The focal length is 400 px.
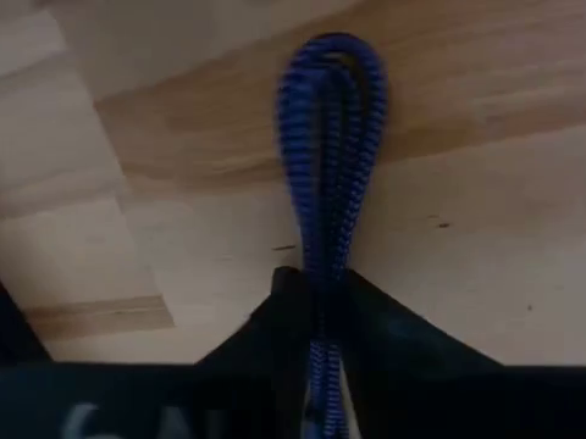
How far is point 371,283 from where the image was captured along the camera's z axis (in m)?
0.094

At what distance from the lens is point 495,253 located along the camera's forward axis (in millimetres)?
91

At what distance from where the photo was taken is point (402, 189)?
8.8cm

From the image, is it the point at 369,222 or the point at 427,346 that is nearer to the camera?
the point at 427,346

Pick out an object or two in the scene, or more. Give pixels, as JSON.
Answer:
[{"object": "blue cable", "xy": [329, 146]}]

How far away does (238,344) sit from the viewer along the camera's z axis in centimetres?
6.5

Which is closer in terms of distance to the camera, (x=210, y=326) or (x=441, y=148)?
(x=441, y=148)

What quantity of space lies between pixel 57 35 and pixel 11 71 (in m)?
0.015

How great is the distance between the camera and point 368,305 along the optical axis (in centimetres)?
8.2

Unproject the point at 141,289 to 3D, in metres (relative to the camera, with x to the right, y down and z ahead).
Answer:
(-0.043, 0.020, 0.112)

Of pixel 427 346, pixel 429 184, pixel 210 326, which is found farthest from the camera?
pixel 210 326

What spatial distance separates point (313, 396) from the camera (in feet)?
0.367

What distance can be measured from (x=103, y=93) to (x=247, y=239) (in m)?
0.047

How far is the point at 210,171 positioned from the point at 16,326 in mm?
89

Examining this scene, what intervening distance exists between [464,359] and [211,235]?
6.4 centimetres

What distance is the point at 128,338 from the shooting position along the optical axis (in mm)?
121

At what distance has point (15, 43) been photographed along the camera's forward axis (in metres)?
0.085

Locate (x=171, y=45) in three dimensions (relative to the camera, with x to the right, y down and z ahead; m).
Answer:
(-0.025, -0.036, 0.081)
